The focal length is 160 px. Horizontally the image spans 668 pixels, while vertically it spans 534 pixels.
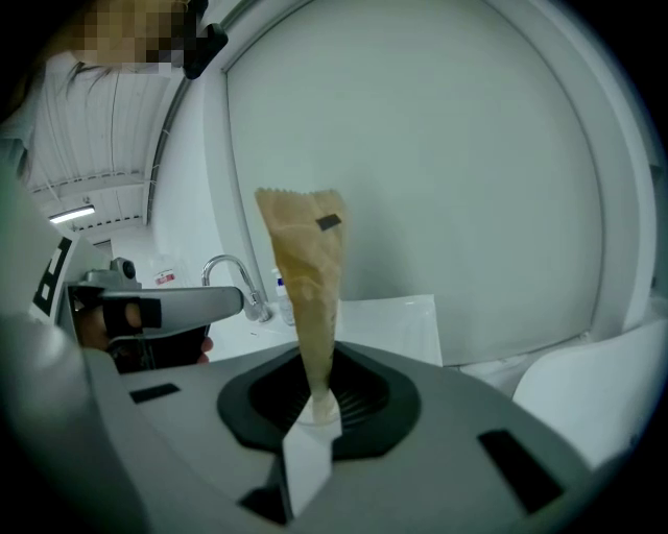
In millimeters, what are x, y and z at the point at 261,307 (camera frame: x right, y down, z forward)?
(-221, 132, 472)

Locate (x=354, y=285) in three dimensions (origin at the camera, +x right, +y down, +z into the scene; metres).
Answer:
(0.083, 0.068, 0.545)

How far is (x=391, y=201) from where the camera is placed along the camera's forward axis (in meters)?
0.42

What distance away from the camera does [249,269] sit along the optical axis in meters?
0.74

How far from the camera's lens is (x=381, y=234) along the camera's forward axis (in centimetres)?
46.1

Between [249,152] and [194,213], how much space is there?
0.48 metres

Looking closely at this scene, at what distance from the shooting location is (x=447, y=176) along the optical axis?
33.5 cm

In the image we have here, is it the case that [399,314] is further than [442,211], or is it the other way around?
[442,211]

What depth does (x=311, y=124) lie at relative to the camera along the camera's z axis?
1.498 ft

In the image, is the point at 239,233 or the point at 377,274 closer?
the point at 377,274

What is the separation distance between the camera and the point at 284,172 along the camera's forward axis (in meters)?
0.56

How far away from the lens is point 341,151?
17.43 inches

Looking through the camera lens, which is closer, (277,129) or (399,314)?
(399,314)

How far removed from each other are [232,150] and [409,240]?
98.9 cm

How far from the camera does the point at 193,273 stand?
3.180 ft

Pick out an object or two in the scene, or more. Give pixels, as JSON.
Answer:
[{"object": "toothbrush packet", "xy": [306, 270]}]

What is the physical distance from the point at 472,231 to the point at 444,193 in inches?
5.09

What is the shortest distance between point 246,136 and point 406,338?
1.02 metres
